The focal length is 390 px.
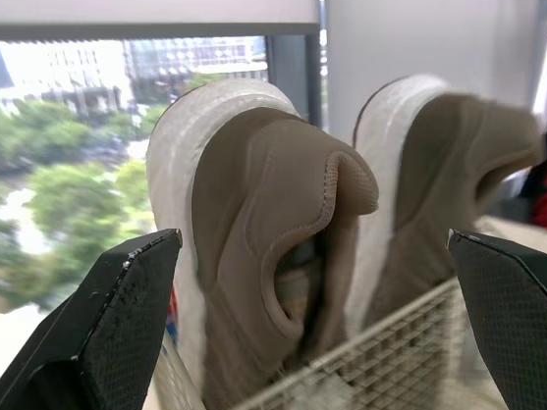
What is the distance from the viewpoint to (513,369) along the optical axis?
0.238 feet

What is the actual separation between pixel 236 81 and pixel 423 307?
167 mm

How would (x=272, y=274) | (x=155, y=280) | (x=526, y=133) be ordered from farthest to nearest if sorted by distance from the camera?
(x=526, y=133) → (x=272, y=274) → (x=155, y=280)

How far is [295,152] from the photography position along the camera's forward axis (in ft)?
0.457

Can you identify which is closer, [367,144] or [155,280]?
[155,280]

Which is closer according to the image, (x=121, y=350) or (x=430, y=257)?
(x=121, y=350)

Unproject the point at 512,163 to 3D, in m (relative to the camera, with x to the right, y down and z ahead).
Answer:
(0.130, -0.023, 0.208)

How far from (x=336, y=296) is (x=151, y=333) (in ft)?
0.313

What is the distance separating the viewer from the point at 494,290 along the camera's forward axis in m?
0.081

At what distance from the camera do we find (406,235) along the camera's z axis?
227mm

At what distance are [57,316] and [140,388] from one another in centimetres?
2.3

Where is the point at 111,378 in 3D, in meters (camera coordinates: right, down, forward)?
(-0.027, 0.029, 0.063)

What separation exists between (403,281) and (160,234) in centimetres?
17.8

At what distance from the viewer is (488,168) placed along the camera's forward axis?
20.6 cm

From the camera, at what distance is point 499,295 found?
7.8 centimetres

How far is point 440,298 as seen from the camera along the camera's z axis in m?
0.233

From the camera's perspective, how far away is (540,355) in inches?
2.54

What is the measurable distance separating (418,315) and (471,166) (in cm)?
9.0

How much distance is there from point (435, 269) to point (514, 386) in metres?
0.158

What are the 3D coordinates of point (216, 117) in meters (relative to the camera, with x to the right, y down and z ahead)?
(-0.024, -0.037, 0.163)

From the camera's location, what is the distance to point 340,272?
0.158 metres

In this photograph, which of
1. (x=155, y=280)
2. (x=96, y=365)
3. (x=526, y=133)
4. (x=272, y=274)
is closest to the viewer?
(x=96, y=365)

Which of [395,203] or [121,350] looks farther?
[395,203]
